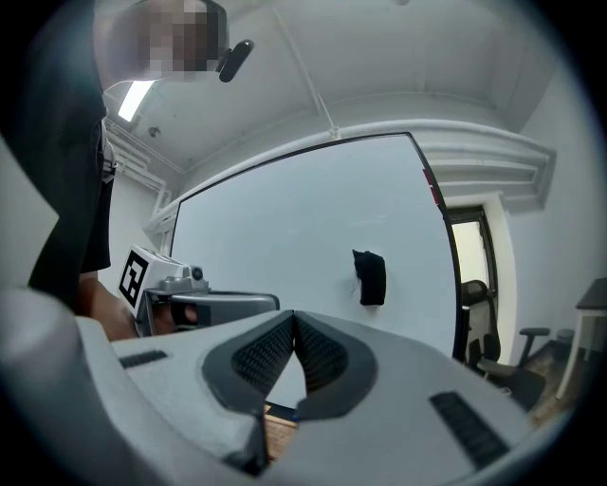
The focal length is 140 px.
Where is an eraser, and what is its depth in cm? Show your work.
Position in the image: (369, 276)
Endpoints: (357, 278), (385, 275)
Size in pixels = √((385 − 357)² + (278 − 275)²) = 28 px
Physical size ≈ 6.6 cm
Depth = focal length × physical size ÷ size in pixels = 140 × 6.6 ÷ 28 = 33.0 cm
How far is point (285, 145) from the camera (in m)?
0.836
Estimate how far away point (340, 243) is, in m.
0.390
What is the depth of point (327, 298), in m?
0.367
